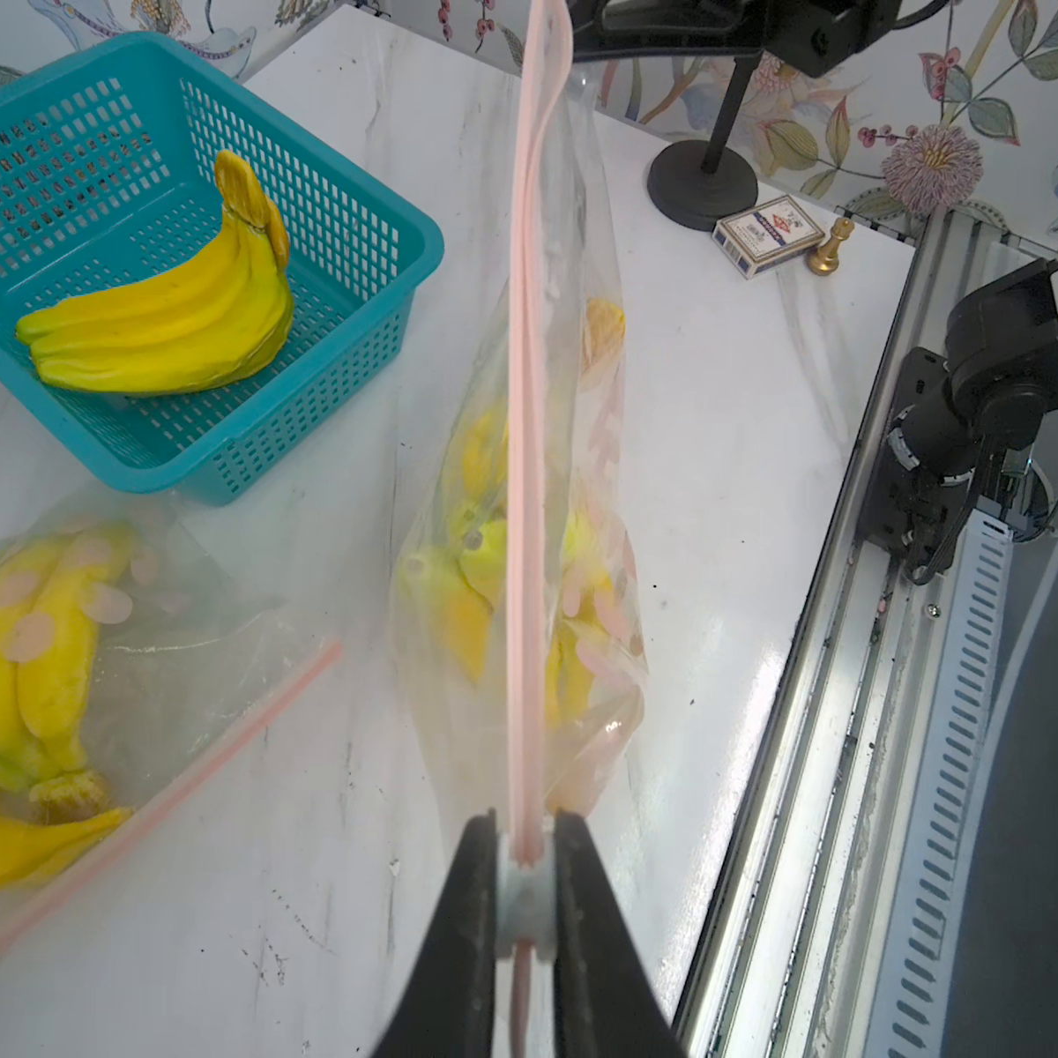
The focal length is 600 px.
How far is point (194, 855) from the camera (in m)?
0.342
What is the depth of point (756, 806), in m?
0.377
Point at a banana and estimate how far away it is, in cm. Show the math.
Location: (55, 663)
Opposite edges: (40, 740), (89, 530)
Apparent size = √((89 - 40)² + (740 - 530)²) = 216 px
True size ≈ 11.0 cm
Distance from the camera = focal length · true size / apparent size = 600 · 11.0 / 216 = 30.6 cm
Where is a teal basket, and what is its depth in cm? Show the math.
Location: (49, 192)
Opposite edges: (2, 87), (328, 413)
Apparent size = √((328 - 2)² + (413 - 87)²) = 461 px
True size ≈ 34.0 cm
Distance from the camera = focal length · true size / apparent size = 600 · 34.0 / 461 = 44.3 cm
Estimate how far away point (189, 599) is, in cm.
40.3
